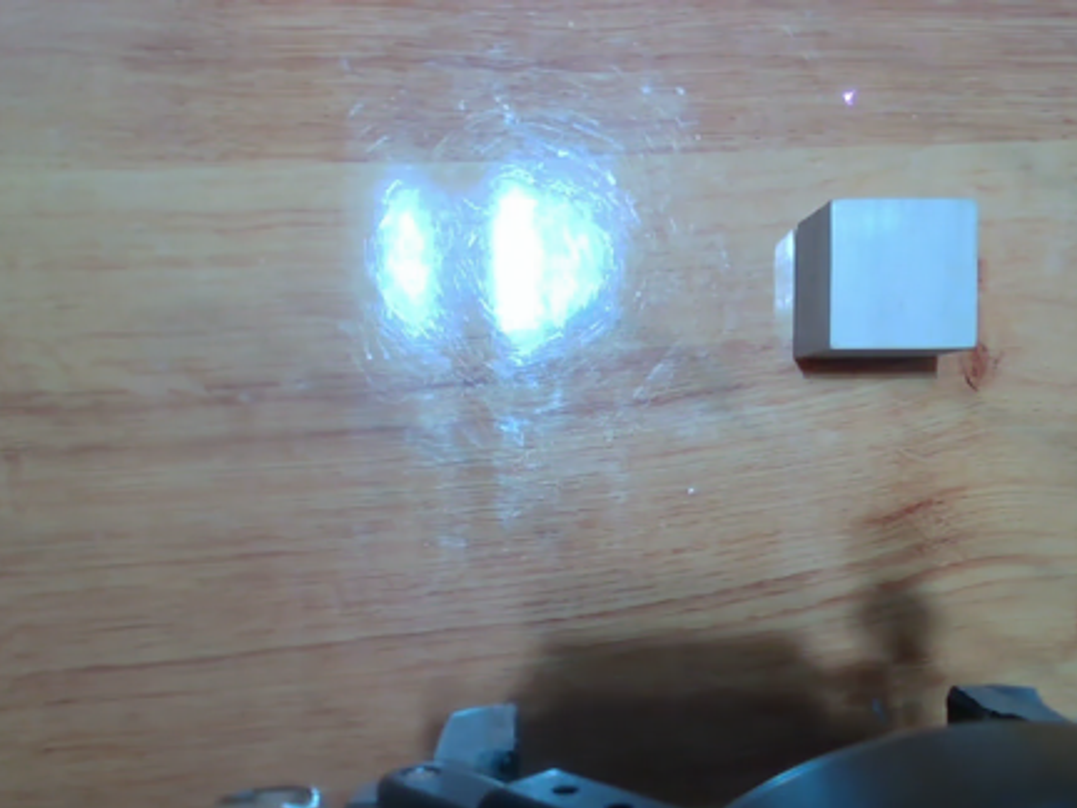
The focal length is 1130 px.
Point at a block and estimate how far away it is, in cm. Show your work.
Location: (888, 250)
Opposite edges: (796, 279), (976, 279)
Apparent span = 976 - 796 = 180 px
True span ≈ 6.0 cm
Distance = focal length · true span / apparent span = 1130 · 6.0 / 180 = 37.7 cm
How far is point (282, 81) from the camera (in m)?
0.424
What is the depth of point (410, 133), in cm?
42.5
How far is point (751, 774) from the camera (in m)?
0.428
